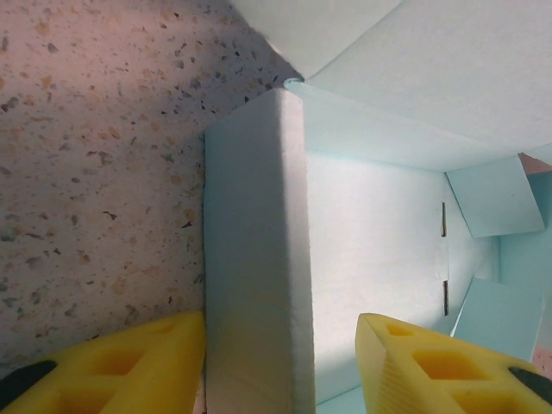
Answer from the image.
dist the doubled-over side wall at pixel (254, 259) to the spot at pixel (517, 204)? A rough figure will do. About 17 cm, straight-line.
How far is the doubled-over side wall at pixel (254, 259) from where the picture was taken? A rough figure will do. 8 cm, roughly.
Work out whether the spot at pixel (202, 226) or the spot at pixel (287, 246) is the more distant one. Farther: the spot at pixel (202, 226)
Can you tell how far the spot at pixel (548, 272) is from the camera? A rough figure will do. Around 21 cm.
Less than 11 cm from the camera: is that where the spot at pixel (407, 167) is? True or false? false
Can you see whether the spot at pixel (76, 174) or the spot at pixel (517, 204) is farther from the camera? It's the spot at pixel (517, 204).
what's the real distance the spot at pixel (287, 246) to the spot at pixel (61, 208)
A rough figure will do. Best guess: 6 cm.
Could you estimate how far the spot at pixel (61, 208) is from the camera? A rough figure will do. That's 8 cm.
